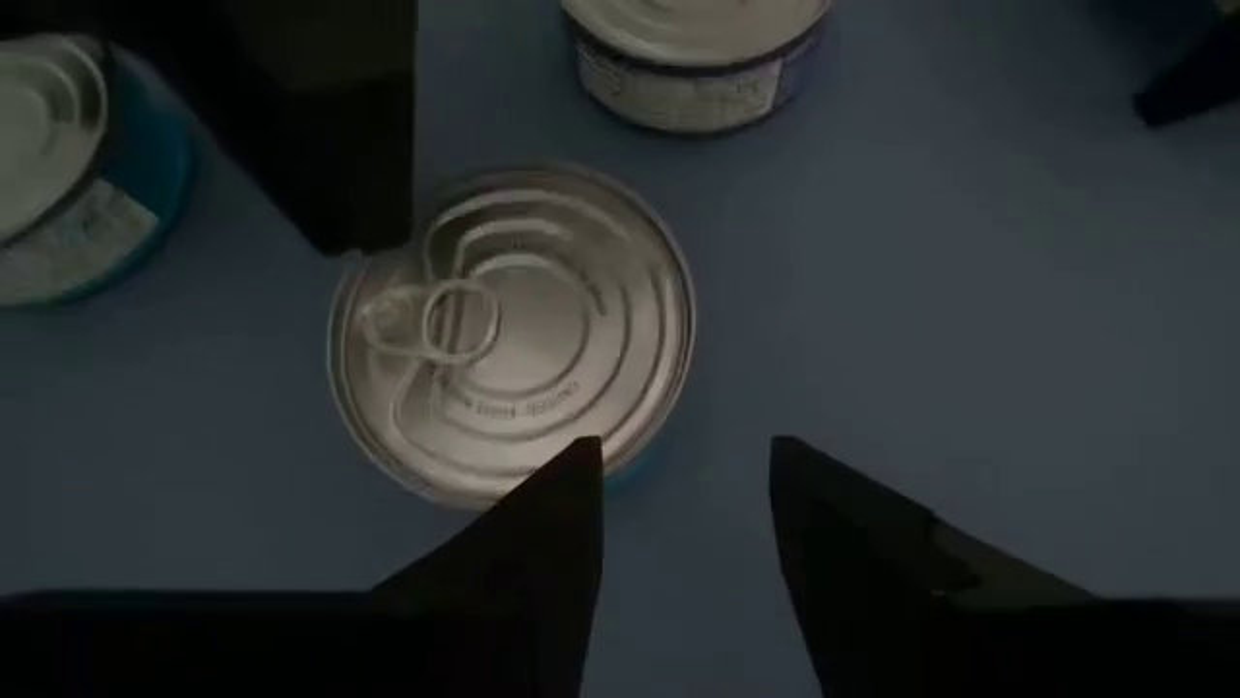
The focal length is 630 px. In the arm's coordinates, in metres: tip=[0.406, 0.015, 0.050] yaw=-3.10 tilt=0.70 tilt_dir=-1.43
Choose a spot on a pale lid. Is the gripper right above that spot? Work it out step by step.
Pale lid: at (673, 31)
Spot straight below the gripper: (683, 497)
Gap right in the picture ≈ 0.001 m
Gap up in the picture ≈ 0.122 m
Picture right, in the arm's axes = (cos(yaw), sin(yaw)) = (cos(-3.10), sin(-3.10)) = (-0.999, -0.042)
Picture up, in the arm's axes = (-sin(yaw), cos(yaw)) = (0.042, -0.999)
Move = gap right × picture right + gap up × picture up = 0.001 × (-0.999, -0.042) + 0.122 × (0.042, -0.999) = (0.004, -0.122) m
New position = tip + move = (0.406, 0.015) + (0.004, -0.122) = (0.410, -0.107) m
Length of the move = √(0.004² + (-0.122)²) = 0.122 m
Lined up (within 0.02 m)? 0.122 ≥ 0.02, so no
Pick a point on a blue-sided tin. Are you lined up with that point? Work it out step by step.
Blue-sided tin: at (97, 152)
Spot straight below the gripper: (683, 497)
Gap right in the picture ≈ -0.154 m
Gap up in the picture ≈ 0.088 m
Picture right, in the arm's axes = (cos(yaw), sin(yaw)) = (cos(-3.10), sin(-3.10)) = (-0.999, -0.042)
Picture up, in the arm's axes = (-sin(yaw), cos(yaw)) = (0.042, -0.999)
Move = gap right × picture right + gap up × picture up = -0.154 × (-0.999, -0.042) + 0.088 × (0.042, -0.999) = (0.158, -0.081) m
New position = tip + move = (0.406, 0.015) + (0.158, -0.081) = (0.564, -0.066) m
Length of the move = √(0.158² + (-0.081)²) = 0.178 m
Lined up (within 0.02 m)? 0.178 ≥ 0.02, so no
